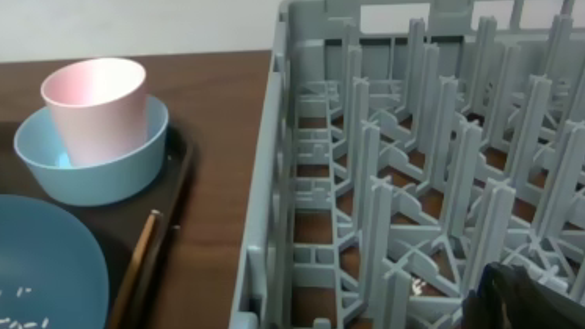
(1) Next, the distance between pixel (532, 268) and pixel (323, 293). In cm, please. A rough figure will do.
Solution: 11 centimeters.
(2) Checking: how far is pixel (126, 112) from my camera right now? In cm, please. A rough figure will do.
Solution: 34 centimeters.
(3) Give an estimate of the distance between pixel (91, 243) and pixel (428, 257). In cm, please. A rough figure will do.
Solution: 19 centimeters.
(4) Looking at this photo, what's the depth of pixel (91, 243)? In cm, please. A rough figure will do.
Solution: 27 centimeters.
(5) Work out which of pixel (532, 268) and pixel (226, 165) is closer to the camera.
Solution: Pixel (532, 268).
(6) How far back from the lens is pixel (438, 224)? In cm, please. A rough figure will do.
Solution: 33 centimeters.
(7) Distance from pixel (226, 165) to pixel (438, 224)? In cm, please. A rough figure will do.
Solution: 17 centimeters.
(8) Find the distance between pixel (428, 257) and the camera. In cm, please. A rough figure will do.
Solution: 30 centimeters.
